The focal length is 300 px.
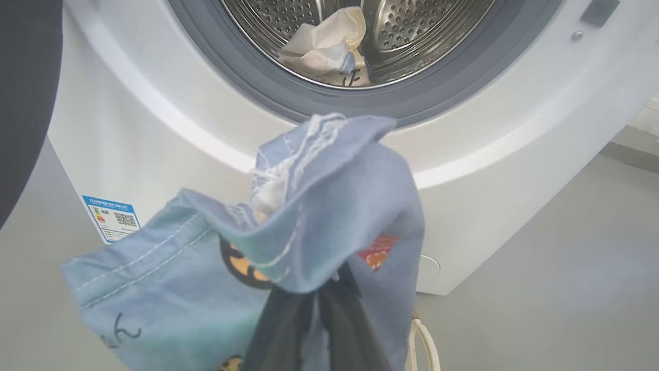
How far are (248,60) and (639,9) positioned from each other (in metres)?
0.32

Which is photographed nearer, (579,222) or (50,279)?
(50,279)

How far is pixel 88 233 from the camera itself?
0.46m

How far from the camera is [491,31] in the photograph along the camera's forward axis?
0.26 metres

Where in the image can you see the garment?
[311,219]

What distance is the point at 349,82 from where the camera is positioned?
0.37m

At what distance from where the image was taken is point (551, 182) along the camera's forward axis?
13.07 inches

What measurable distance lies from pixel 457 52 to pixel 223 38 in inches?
8.67

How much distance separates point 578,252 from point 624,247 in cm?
19.5

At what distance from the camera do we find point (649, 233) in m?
0.86

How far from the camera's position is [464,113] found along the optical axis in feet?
0.98

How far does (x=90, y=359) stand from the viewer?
0.35 meters

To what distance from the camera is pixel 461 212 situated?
370 mm

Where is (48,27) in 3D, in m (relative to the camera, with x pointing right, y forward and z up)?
(-0.187, 0.185, 0.105)

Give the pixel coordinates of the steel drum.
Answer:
(422, 15)

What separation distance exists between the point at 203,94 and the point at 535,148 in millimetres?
334

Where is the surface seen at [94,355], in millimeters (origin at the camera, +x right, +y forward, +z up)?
(-296, 355, -215)

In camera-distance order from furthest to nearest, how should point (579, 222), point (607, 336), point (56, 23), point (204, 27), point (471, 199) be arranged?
1. point (579, 222)
2. point (607, 336)
3. point (471, 199)
4. point (204, 27)
5. point (56, 23)

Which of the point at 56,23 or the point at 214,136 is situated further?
the point at 214,136
